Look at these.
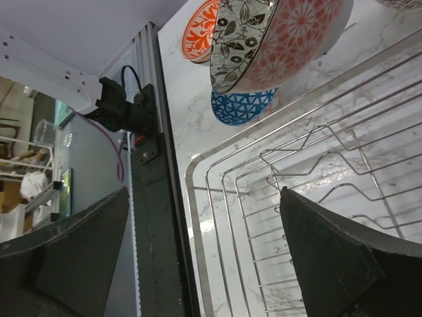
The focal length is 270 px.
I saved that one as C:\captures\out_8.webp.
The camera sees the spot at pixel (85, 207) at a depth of 74 cm.
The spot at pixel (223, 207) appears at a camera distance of 44 cm.
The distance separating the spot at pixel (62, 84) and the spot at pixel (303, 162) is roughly 40 cm.
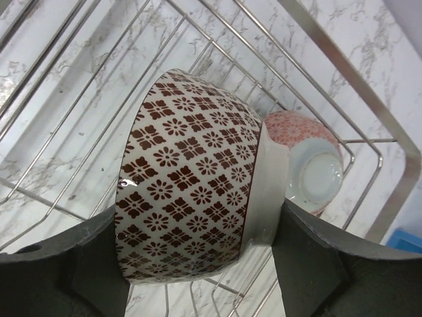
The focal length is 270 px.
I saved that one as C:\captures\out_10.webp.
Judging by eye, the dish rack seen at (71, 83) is 23 cm from the camera.
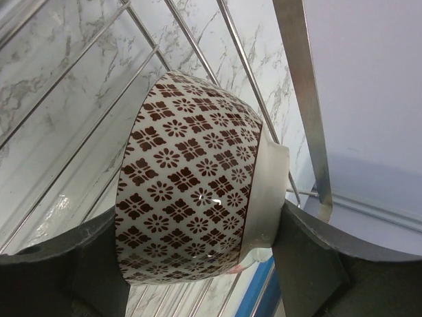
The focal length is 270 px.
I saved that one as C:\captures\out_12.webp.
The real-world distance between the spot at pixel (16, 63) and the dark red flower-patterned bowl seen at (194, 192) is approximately 12 cm.
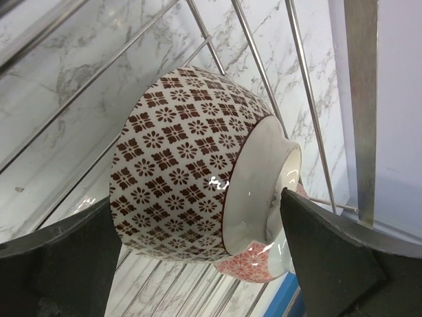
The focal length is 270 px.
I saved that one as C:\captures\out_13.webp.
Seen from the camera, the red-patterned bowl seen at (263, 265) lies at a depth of 22 cm.
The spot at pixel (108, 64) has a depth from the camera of 15 cm.
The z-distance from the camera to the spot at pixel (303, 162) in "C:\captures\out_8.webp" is 37 cm.
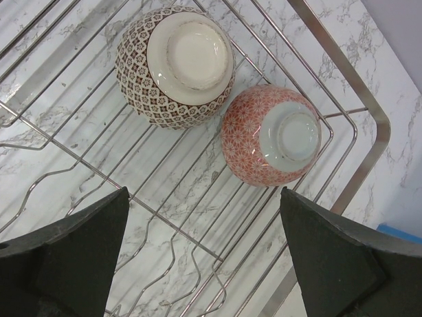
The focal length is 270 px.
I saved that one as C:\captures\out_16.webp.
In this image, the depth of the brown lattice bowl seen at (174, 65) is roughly 20 cm.
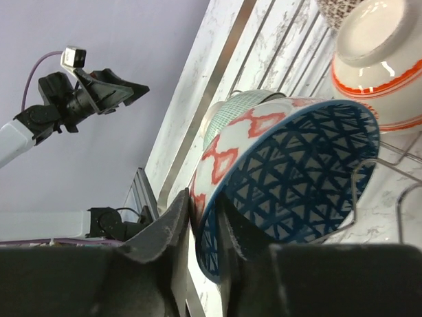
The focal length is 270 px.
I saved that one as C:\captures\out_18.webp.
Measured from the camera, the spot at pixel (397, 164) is 22 cm away.
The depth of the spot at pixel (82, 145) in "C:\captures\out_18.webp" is 82 cm.
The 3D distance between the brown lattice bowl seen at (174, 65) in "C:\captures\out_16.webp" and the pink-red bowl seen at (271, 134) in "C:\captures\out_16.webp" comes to 11 cm.
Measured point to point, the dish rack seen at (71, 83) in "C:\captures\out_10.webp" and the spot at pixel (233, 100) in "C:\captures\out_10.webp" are 17 cm apart.
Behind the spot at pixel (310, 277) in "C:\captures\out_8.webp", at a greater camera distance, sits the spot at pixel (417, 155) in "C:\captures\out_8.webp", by 18 cm.
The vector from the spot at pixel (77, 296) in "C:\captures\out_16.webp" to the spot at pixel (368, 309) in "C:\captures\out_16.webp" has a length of 9 cm.
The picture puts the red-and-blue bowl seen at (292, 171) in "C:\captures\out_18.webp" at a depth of 19 cm.
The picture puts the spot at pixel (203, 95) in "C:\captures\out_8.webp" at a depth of 53 cm.
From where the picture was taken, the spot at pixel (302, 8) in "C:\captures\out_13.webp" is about 27 cm away.
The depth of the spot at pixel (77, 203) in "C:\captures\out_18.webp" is 88 cm.
